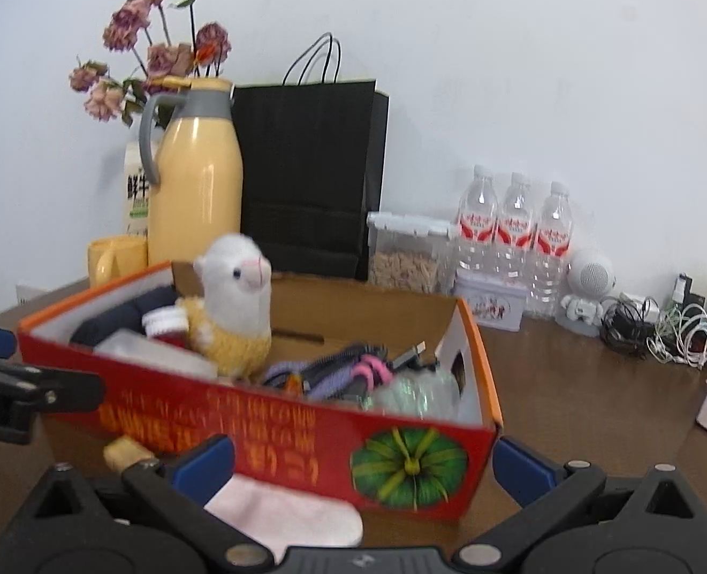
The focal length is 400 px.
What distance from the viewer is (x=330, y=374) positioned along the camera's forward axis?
313 millimetres

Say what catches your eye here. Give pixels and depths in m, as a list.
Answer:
- snack container (408, 257): 0.545 m
- alpaca plush (236, 306): 0.289 m
- red cardboard box (268, 429): 0.188 m
- pale pink cloth (289, 519): 0.168 m

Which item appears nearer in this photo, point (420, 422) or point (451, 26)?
point (420, 422)

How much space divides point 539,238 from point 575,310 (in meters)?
0.133

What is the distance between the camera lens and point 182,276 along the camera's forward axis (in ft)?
1.403

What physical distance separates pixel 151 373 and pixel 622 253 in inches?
27.45

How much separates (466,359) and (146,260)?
46.8cm

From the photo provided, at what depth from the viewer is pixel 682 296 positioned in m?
0.516

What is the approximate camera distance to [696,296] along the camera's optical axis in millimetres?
497

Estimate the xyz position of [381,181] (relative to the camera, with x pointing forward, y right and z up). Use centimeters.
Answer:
(62.6, 4.3, 17.0)

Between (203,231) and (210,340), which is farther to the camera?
(203,231)

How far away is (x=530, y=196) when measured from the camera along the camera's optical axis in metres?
0.591

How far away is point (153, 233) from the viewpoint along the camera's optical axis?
0.506m

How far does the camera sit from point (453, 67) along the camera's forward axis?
1.926 ft

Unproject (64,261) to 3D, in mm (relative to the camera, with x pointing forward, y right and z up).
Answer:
(920, -822, 106)

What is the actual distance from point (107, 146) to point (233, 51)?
397 mm

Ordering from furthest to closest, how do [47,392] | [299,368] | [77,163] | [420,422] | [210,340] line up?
[77,163]
[299,368]
[210,340]
[420,422]
[47,392]

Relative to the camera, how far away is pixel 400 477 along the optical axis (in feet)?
0.602
